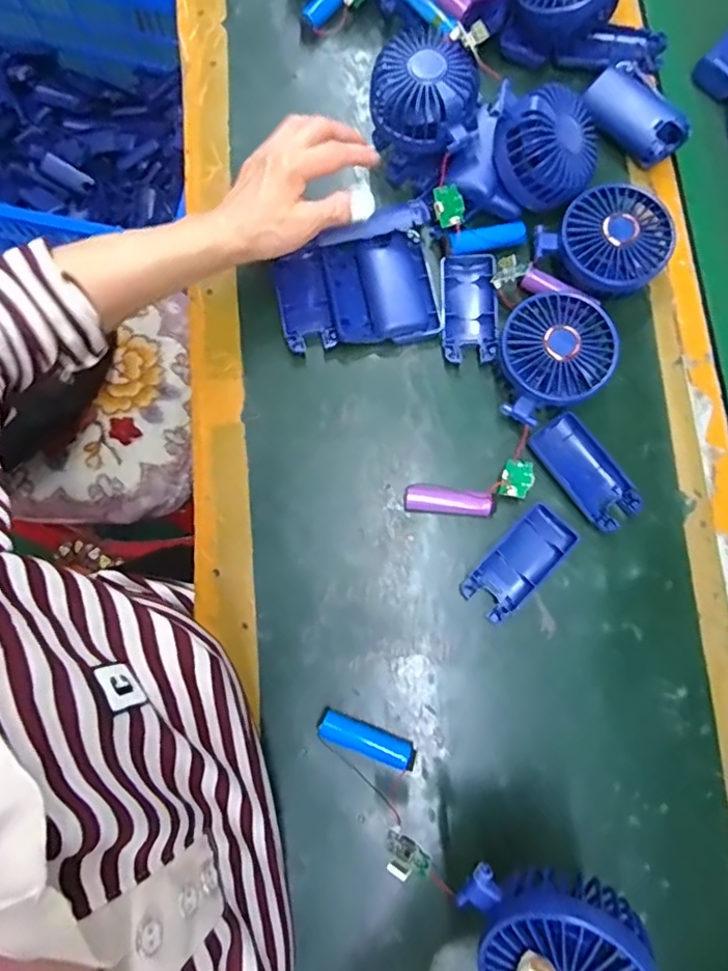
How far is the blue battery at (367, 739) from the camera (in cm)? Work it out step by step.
Edges: (319, 721), (415, 759)
Actual size ≈ 7.4 cm
Size in pixels = sqrt((415 - 319)^2 + (759 - 721)^2) = 103 px
Focal length ≈ 580 px
Distance from the camera = focal length * actual size / size in pixels = 580 * 7.4 / 103 = 41.7 cm
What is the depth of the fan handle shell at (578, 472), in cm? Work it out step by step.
Edges: (540, 427), (620, 524)
Actual size ≈ 9.8 cm
Size in pixels = sqrt((620 - 540)^2 + (524 - 427)^2) = 126 px
Distance from the camera = focal length * actual size / size in pixels = 580 * 9.8 / 126 = 45.1 cm
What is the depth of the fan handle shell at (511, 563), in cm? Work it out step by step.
Edges: (569, 527), (486, 616)
Actual size ≈ 9.2 cm
Size in pixels = sqrt((569 - 486)^2 + (616 - 527)^2) = 122 px
Distance from the camera = focal length * actual size / size in pixels = 580 * 9.2 / 122 = 43.7 cm
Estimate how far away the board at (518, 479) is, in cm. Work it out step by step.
Edges: (516, 459), (516, 499)
Actual size ≈ 3.0 cm
Size in pixels = 499 - 459 = 40 px
Distance from the camera = focal length * actual size / size in pixels = 580 * 3.0 / 40 = 43.5 cm
